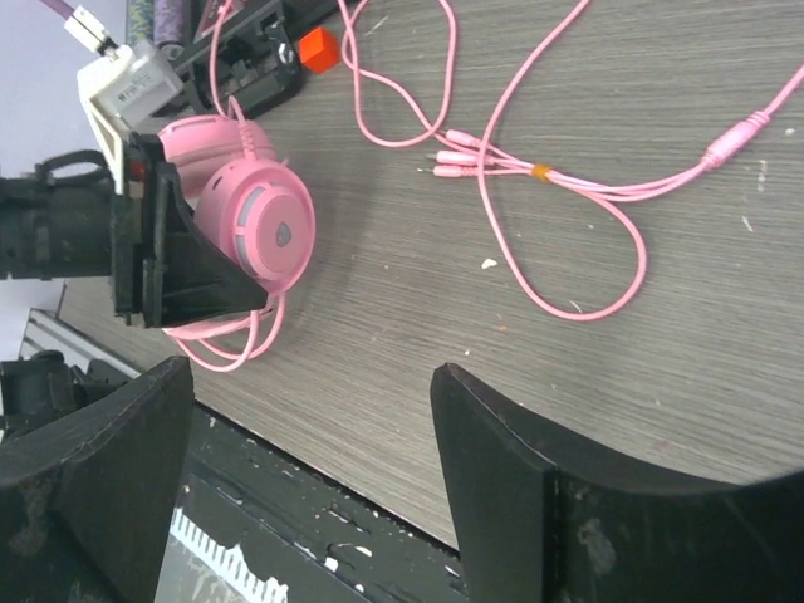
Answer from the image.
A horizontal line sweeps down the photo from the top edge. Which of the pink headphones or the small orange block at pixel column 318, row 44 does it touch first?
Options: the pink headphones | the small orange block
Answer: the small orange block
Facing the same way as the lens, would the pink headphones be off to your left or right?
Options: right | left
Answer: left
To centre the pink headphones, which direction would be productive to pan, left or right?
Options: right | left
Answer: left
